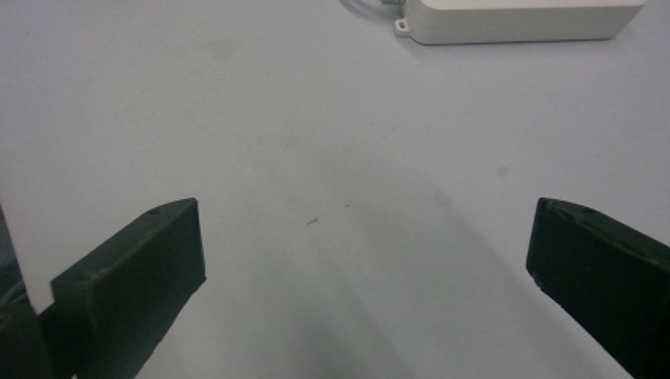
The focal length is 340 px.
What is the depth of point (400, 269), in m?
0.163
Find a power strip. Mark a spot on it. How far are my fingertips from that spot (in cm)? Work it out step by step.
Where the fingertips would meet: pixel (361, 209), depth: about 11.2 cm
Power strip: pixel (438, 21), depth: about 22.4 cm
Forward = object depth - fingertip depth = 22.4 - 11.2 = 11.2 cm
Right of the fingertips: about 5.9 cm
Down from the fingertips: about -11.7 cm
Total distance = sqrt(forward^2 + right^2 + down^2) = sqrt(11.2^2 + 5.9^2 + (-11.7)^2) = 17.2 cm
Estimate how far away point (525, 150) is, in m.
0.203
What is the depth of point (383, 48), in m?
0.238
